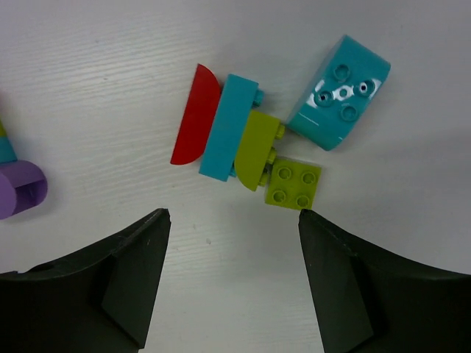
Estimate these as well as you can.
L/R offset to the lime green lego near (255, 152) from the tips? 1.3 centimetres right
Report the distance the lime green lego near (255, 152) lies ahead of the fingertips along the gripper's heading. around 4.3 centimetres
